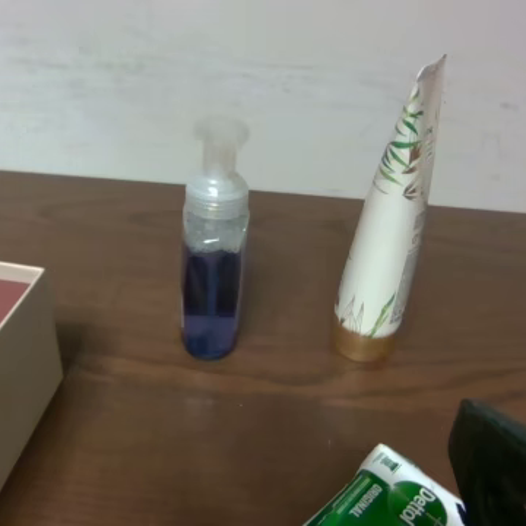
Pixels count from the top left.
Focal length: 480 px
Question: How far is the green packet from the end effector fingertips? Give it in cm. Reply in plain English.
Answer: Estimated at 18.5 centimetres.

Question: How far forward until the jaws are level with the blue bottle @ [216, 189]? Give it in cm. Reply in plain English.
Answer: Looks like 22.0 centimetres.

